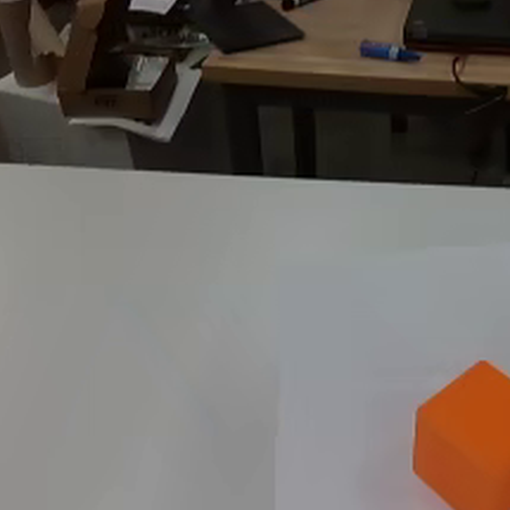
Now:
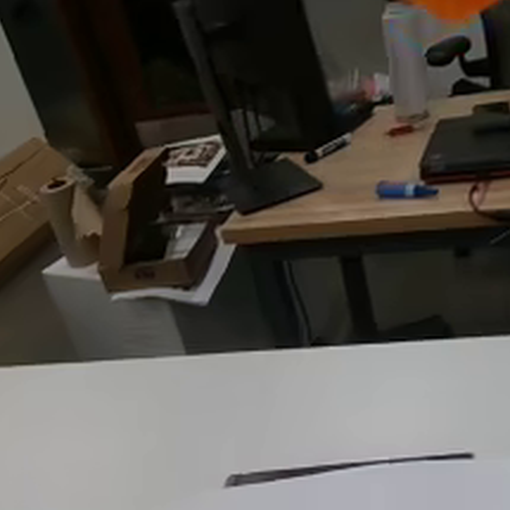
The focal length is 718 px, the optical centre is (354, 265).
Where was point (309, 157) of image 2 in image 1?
[286, 4]
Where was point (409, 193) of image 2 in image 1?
[392, 56]
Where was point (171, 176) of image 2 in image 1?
[135, 3]
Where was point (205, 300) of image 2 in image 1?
[167, 137]
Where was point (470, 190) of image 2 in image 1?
[453, 61]
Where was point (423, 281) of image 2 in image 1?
[359, 149]
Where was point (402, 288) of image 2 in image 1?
[338, 153]
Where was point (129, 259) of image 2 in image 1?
[89, 84]
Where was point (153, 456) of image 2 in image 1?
[205, 254]
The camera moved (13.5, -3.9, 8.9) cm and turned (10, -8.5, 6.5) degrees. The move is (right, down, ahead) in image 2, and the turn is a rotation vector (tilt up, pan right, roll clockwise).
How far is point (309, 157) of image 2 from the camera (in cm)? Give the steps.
Same point in image 1: (286, 4)
Lens distortion: small
Without the rotation = (286, 4) rotated by (-10, 8.5, -6.5) degrees = (373, 143)
Shift in x = 373 - 309 = 64 px
Pixels from centre = 373 - 354 = 19 px
Depth = (focal length * move right - pixels from centre * move ahead) / shift = (718 * 13.5 - 19 * 8.9) / 64 = (9693 - 169.1) / 64 = 9523.9 / 64 = 148.8 cm
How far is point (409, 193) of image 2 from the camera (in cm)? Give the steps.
Same point in image 1: (392, 56)
Lens distortion: small
Without the rotation = (392, 56) rotated by (-10, 8.5, -6.5) degrees = (481, 175)
Shift in x = 481 - 409 = 72 px
Pixels from centre = 481 - 354 = 127 px
Depth = (focal length * move right - pixels from centre * move ahead) / shift = (718 * 13.5 - 127 * 8.9) / 72 = (9693 - 1130.3) / 72 = 8562.7 / 72 = 118.9 cm
